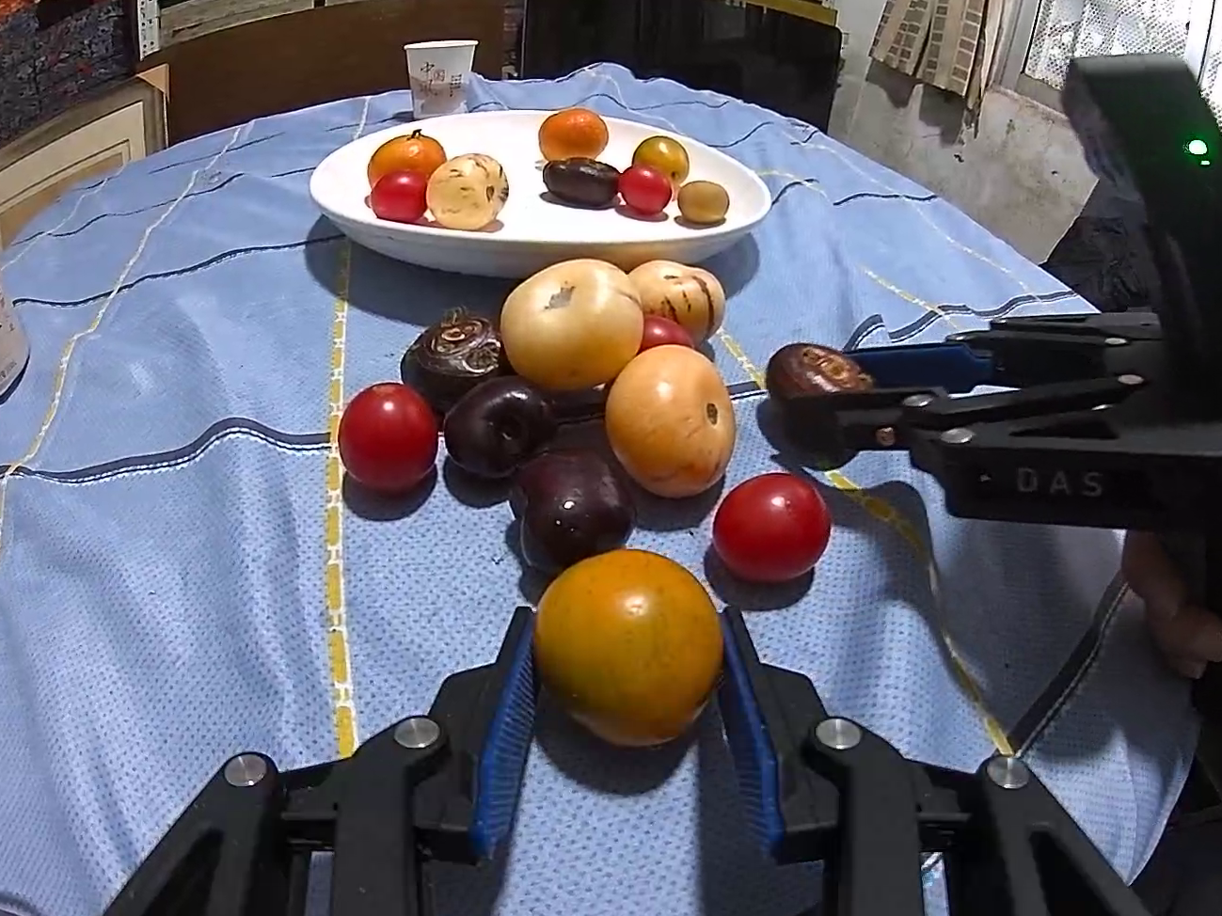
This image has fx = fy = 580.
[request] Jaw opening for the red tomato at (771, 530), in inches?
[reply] I'd estimate 1.2 inches.
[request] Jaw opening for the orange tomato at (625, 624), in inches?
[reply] I'd estimate 1.4 inches.
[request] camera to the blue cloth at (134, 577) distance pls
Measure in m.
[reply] Estimated at 0.122 metres.
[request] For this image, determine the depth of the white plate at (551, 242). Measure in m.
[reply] The white plate at (551, 242) sits about 0.201 metres away.
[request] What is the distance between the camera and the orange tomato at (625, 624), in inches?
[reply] Looks like 3.9 inches.
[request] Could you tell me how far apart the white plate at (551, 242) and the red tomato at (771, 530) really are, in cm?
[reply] Just about 13.4 centimetres.
